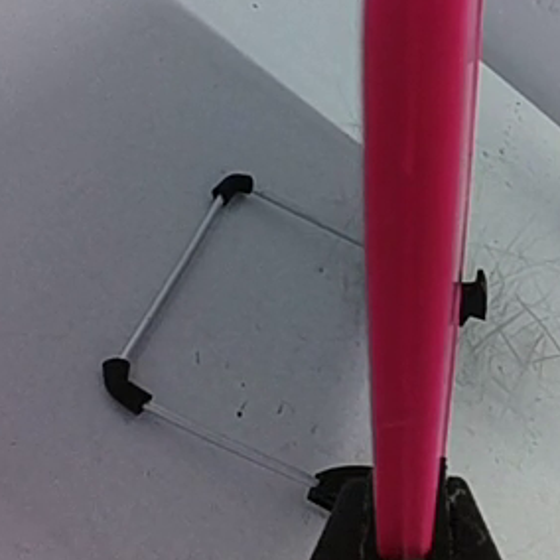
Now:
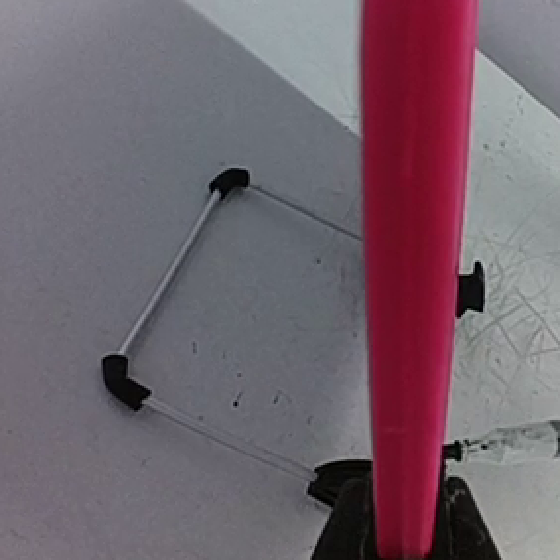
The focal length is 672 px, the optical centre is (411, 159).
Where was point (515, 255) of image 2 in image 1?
[516, 262]
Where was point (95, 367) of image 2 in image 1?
[97, 373]
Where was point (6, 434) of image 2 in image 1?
[10, 445]
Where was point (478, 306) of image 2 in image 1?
[480, 314]
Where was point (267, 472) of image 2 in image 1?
[271, 481]
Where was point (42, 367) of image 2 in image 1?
[45, 377]
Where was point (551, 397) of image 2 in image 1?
[553, 404]
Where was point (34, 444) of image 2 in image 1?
[38, 455]
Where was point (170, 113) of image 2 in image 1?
[171, 121]
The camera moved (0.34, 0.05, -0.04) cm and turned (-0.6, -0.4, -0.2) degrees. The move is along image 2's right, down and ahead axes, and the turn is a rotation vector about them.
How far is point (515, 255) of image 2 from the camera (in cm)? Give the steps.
In image 1: (516, 262)
Lens distortion: small
With the camera's turn undone = (516, 262) rotated by (0.6, 0.4, 0.2) degrees = (520, 255)
Disparity in x = 520 - 515 = 5 px, too small to triangulate
Depth ≈ 48.4 cm
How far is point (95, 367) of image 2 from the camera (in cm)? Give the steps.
In image 1: (97, 373)
Lens distortion: too large to triangulate
Depth ≈ 25.4 cm
